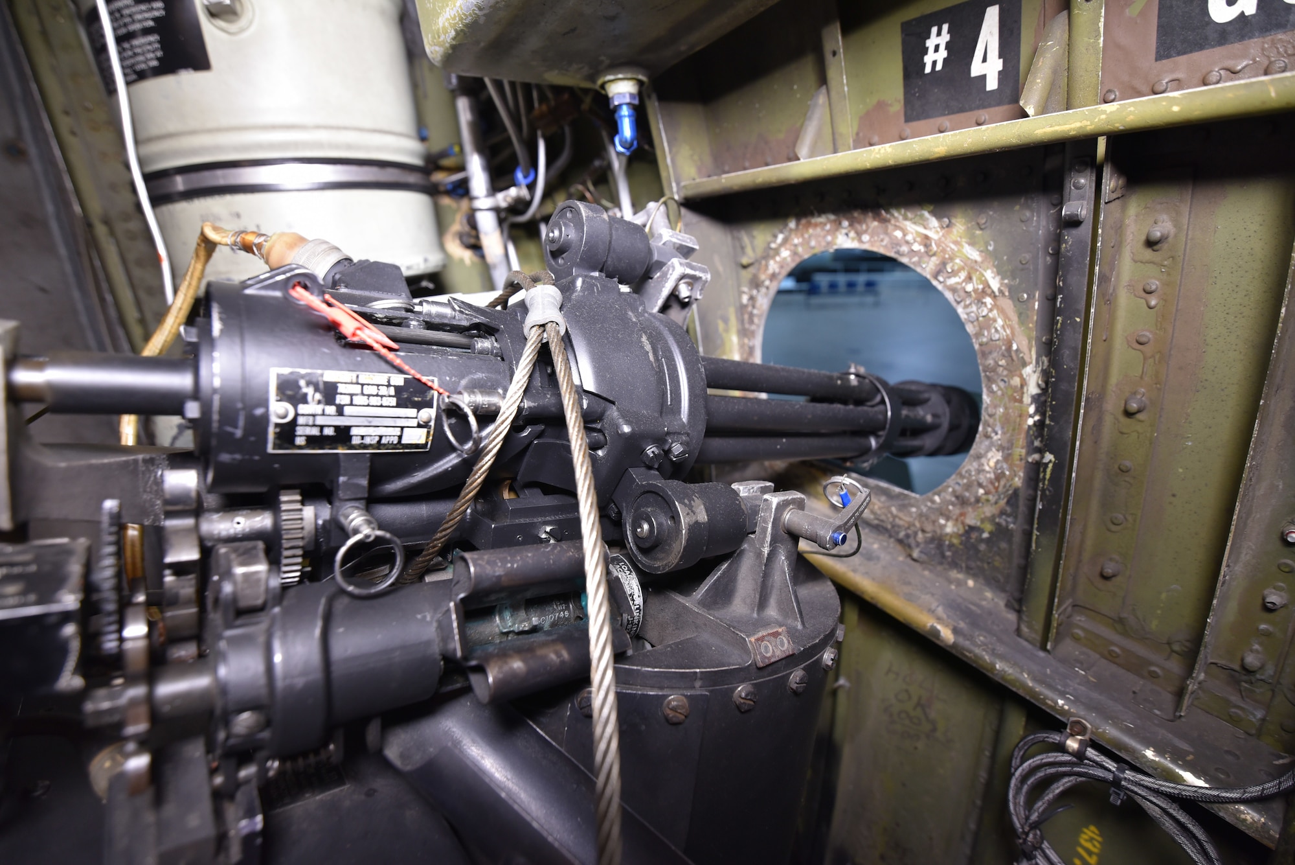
How far off is pixel x=1030, y=302 from whoever took this picture? Round it. Say it as you would aloud. -> Sixty-eight centimetres
How far from the metal band on tank near x=282, y=177 is the metal data plate near x=348, y=412? Round it. Say it as you would aloud. -> Forty-five centimetres
How far does the metal band on tank near x=282, y=177 lie from the point of view of this shot? Round it. Say it as you would aloud. -> Seventy-four centimetres
What is the depth value of the metal data plate near x=348, y=412? Round it. Say it as you would aloud. -> Forty-two centimetres
Need depth of pixel x=820, y=203 from the camera. Round it. Say it as you would aloud. -> Eighty-three centimetres
distance camera pixel x=625, y=0
Round it. Say it as you would aloud. -> Sixty-three centimetres
